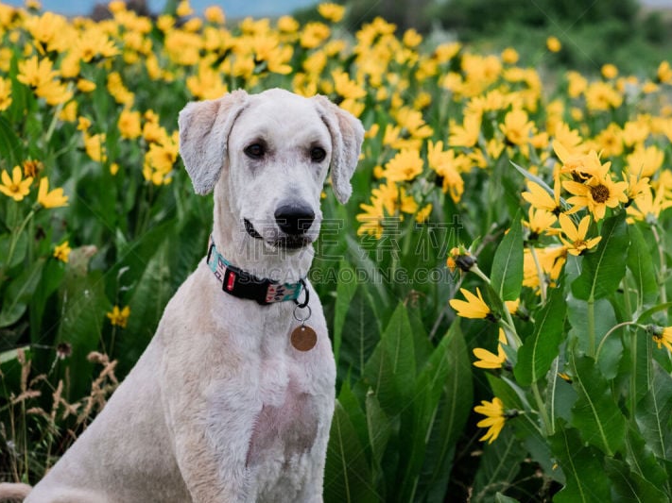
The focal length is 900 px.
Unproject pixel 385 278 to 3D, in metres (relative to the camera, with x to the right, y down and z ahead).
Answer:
(0.21, 0.12, 3.91)

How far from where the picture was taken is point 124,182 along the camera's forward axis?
16.7 feet

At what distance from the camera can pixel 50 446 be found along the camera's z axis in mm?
3423

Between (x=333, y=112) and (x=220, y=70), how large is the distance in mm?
3151

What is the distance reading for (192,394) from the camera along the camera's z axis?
8.00 feet

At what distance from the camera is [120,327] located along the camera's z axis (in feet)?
12.8

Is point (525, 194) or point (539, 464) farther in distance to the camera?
point (539, 464)

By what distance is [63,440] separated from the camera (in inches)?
143

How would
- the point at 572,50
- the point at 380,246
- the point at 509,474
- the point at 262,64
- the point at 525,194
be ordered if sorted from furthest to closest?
the point at 572,50 > the point at 262,64 > the point at 380,246 > the point at 509,474 > the point at 525,194

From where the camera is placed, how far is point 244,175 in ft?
8.12

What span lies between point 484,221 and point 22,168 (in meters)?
2.22

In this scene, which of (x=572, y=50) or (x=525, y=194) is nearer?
(x=525, y=194)

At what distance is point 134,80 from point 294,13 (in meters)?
15.3

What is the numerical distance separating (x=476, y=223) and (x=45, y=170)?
7.50 feet

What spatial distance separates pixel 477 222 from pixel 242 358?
9.37 ft

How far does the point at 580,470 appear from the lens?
247 centimetres

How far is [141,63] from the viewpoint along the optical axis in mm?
7573

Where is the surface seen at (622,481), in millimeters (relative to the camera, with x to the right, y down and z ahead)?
(795, 640, 2492)

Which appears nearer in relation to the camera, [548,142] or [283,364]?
[283,364]

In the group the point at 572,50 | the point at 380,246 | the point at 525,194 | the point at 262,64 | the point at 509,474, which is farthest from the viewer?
the point at 572,50

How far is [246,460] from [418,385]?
3.14 feet

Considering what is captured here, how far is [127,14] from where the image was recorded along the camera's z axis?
6.86 metres

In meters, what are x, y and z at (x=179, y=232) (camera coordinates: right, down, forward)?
(-0.73, -0.09, 4.20)
